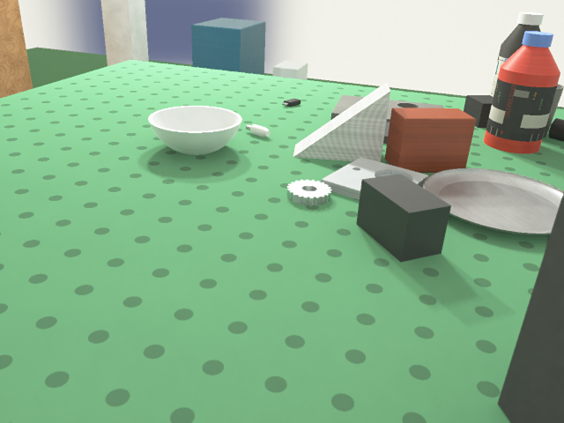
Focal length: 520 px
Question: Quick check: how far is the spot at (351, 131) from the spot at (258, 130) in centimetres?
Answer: 12.2

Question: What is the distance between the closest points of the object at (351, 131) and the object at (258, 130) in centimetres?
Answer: 3.7

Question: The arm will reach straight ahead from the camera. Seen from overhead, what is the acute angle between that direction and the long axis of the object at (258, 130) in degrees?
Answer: 52

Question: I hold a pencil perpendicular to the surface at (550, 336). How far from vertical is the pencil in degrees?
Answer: 90

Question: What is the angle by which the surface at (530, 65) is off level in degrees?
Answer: 53

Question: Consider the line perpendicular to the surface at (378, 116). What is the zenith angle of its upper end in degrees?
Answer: 90

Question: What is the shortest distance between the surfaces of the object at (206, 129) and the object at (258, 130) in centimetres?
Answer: 3.6

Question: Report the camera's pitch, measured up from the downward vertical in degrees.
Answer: 64

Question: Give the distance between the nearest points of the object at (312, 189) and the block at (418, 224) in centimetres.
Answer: 4.2

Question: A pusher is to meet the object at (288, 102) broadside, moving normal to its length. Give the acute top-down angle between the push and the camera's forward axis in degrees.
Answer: 49

